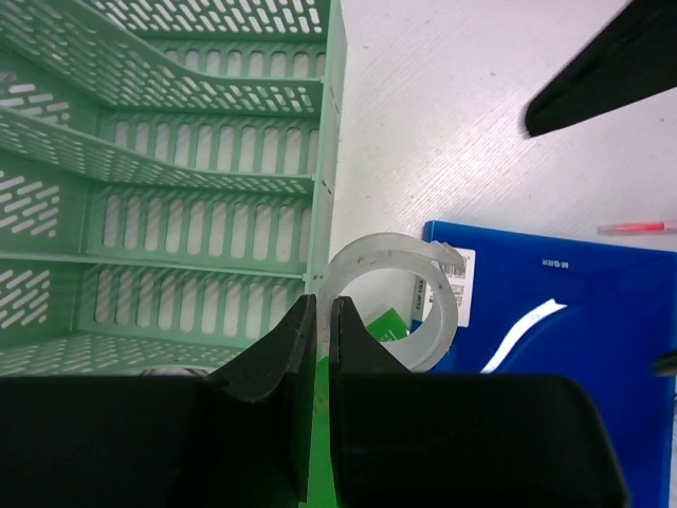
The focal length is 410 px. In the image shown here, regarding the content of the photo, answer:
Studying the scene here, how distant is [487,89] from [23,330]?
480 millimetres

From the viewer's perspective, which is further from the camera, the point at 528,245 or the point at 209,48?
the point at 209,48

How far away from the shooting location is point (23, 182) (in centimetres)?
34.5

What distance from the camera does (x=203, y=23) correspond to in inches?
15.64

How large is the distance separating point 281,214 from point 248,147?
7.8cm

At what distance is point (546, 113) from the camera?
0.435 feet

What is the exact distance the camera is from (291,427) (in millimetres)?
78

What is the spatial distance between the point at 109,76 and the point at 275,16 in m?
0.157

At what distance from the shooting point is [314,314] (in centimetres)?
13.3

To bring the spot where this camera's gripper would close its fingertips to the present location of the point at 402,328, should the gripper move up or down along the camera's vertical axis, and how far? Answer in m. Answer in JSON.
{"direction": "down", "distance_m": 0.049}

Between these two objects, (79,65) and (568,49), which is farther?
(568,49)

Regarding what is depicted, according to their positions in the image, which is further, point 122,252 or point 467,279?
point 122,252

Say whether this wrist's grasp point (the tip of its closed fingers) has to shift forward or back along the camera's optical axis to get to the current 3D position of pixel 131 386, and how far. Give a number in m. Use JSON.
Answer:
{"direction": "back", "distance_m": 0.116}

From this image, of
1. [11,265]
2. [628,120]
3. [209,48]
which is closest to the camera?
[11,265]

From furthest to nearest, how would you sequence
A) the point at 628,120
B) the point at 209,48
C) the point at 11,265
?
the point at 209,48
the point at 628,120
the point at 11,265

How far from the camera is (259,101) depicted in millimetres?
382

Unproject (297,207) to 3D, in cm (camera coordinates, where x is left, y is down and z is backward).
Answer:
(4.3, -5.1, -41.4)

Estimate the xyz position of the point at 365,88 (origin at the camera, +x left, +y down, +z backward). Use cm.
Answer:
(-2.4, -17.2, -41.4)

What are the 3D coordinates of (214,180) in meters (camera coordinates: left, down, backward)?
(0.114, -0.071, -0.370)

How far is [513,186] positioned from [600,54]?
0.292 metres

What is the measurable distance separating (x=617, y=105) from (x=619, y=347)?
31.2 centimetres

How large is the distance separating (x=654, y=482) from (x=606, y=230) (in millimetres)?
228

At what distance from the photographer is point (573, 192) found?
1.275 ft

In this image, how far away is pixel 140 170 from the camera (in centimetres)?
35.2

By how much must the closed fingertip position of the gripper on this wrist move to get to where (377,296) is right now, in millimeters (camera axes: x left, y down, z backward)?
(-41, 20, -253)

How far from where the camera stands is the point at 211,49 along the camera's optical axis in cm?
42.4

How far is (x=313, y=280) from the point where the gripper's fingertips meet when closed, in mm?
189
